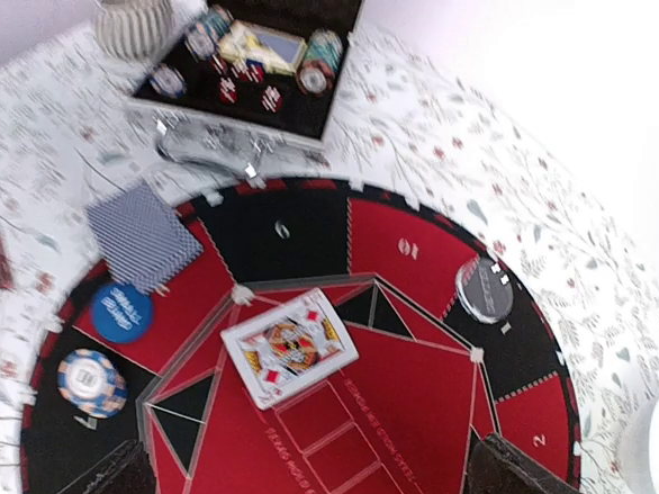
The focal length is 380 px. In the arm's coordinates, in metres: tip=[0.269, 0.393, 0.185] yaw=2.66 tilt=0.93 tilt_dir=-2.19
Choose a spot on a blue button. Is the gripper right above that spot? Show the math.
Blue button: at (120, 312)
Where the gripper would land: (270, 456)
Error right in the image ~ -0.114 m
Error up in the image ~ 0.096 m
Image right, in the arm's axes = (cos(yaw), sin(yaw)) = (cos(2.66), sin(2.66)) = (-0.886, 0.463)
Image up, in the arm's axes = (-sin(yaw), cos(yaw)) = (-0.463, -0.886)
Move = error right * image right + error up * image up = -0.114 * (-0.886, 0.463) + 0.096 * (-0.463, -0.886) = (0.057, -0.138) m
Goal = tip + move = (0.269, 0.393) + (0.057, -0.138) = (0.326, 0.255) m
Length of the move = sqrt(0.057**2 + (-0.138)**2) = 0.149 m
Lined up (within 0.02 m)? 0.149 >= 0.02, so no
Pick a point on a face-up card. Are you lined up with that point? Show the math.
Face-up card: at (286, 349)
Where the gripper would land: (270, 456)
Error right in the image ~ 0.012 m
Error up in the image ~ 0.077 m
Image right, in the arm's axes = (cos(yaw), sin(yaw)) = (cos(2.66), sin(2.66)) = (-0.886, 0.463)
Image up, in the arm's axes = (-sin(yaw), cos(yaw)) = (-0.463, -0.886)
Move = error right * image right + error up * image up = 0.012 * (-0.886, 0.463) + 0.077 * (-0.463, -0.886) = (-0.046, -0.063) m
Goal = tip + move = (0.269, 0.393) + (-0.046, -0.063) = (0.223, 0.330) m
Length of the move = sqrt((-0.046)**2 + (-0.063)**2) = 0.078 m
Lined up (within 0.02 m)? 0.078 >= 0.02, so no
